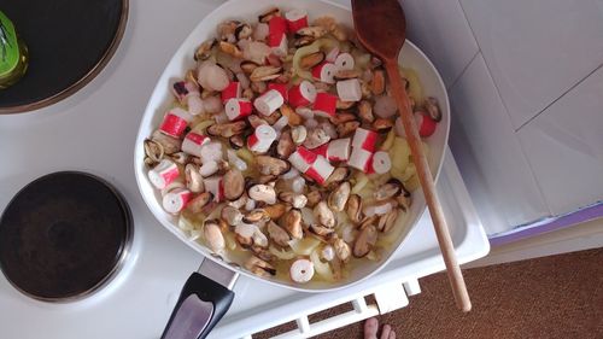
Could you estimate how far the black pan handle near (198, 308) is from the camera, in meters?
About 0.793 m.
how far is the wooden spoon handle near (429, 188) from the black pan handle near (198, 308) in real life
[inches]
About 9.4 in.
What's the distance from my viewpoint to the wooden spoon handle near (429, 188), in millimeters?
About 777 mm.
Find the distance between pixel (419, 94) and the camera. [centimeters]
About 83.7 cm.
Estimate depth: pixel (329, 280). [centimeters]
About 80.7 cm.
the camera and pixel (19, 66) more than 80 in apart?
No.
